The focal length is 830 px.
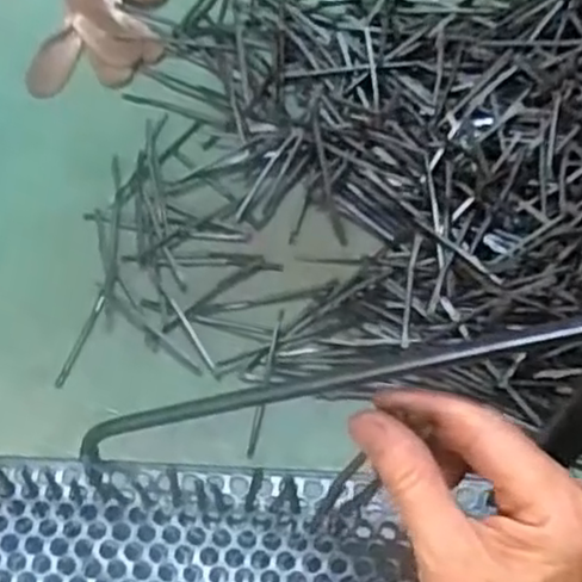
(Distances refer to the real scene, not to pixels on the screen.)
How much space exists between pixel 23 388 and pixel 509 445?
32.6 cm

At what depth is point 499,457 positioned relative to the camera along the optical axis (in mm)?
291

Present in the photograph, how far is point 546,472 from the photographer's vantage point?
0.29 m

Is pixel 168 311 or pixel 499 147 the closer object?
pixel 168 311

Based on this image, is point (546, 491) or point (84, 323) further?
point (84, 323)

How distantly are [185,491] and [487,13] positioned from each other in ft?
1.58

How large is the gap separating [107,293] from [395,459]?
29.9cm

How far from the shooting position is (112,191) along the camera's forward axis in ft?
1.99

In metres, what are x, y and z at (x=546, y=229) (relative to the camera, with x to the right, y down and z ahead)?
(0.157, -0.036, 0.542)

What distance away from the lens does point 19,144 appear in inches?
25.09

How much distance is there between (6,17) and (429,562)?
0.60m

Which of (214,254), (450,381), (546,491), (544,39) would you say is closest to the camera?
(546,491)

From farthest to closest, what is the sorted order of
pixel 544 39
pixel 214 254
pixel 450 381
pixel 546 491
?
pixel 544 39
pixel 214 254
pixel 450 381
pixel 546 491

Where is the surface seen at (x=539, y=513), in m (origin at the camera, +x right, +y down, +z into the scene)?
(0.083, 0.074, 0.281)

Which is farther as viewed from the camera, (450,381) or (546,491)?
(450,381)

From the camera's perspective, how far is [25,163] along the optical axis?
625 mm

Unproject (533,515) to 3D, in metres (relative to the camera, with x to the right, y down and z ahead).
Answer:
(0.081, 0.076, 0.282)

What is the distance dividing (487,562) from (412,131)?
1.283ft

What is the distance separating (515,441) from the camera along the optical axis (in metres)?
0.29

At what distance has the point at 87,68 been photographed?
2.226ft

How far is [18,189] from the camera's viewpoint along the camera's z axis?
60.8 centimetres

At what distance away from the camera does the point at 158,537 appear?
37.3 centimetres

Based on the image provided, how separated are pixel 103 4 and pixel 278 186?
0.24 metres
